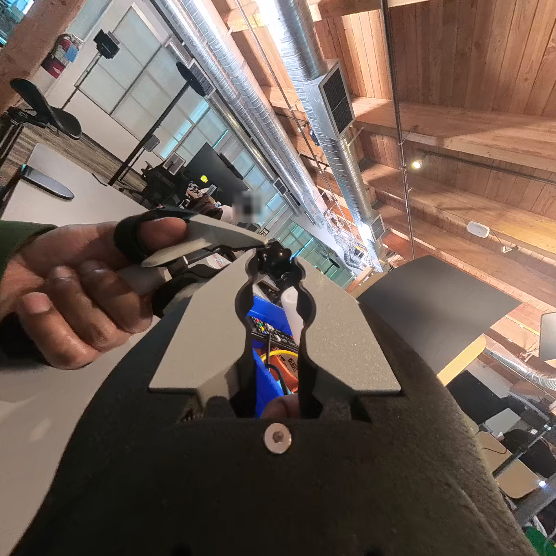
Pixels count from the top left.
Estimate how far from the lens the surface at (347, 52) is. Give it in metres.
2.869 m
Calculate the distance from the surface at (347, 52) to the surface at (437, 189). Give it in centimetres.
221.1 cm
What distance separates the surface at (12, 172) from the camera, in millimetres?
1961 mm
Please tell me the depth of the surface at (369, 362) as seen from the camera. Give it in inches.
2.8 in
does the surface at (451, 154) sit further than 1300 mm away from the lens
yes
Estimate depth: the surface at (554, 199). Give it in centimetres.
252.6 cm
